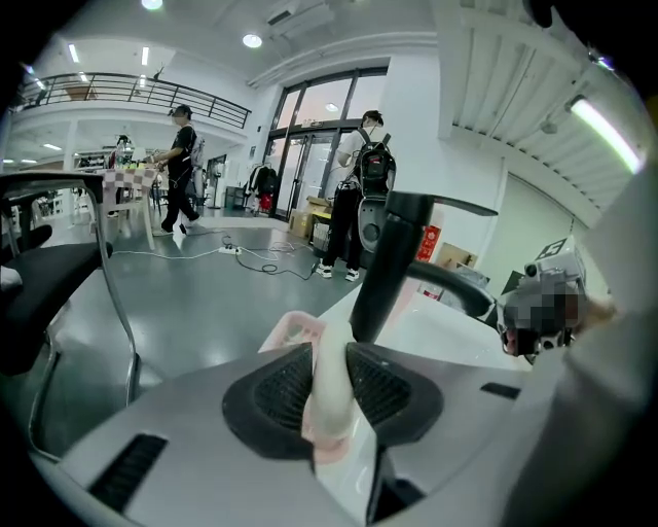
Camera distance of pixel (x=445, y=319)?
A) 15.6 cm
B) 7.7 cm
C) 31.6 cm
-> C
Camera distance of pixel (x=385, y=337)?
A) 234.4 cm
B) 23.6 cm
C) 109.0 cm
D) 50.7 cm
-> B
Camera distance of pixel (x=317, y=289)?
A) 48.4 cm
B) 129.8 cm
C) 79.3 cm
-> B
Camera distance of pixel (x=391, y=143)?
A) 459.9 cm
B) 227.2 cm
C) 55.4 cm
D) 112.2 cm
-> D
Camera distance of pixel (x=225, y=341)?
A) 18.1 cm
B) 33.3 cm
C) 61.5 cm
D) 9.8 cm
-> C
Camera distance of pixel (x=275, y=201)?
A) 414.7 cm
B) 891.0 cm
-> A
